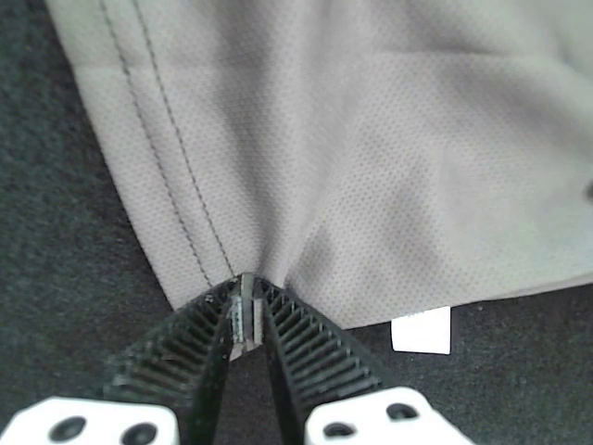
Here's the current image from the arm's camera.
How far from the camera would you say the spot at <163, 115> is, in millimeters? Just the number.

143

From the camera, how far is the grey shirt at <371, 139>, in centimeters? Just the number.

15.5

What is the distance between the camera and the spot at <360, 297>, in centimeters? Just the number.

16.1

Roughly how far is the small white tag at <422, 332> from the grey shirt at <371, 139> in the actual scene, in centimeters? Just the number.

8.7

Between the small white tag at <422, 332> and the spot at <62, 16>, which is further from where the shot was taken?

small white tag at <422, 332>

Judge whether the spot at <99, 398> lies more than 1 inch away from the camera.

Yes

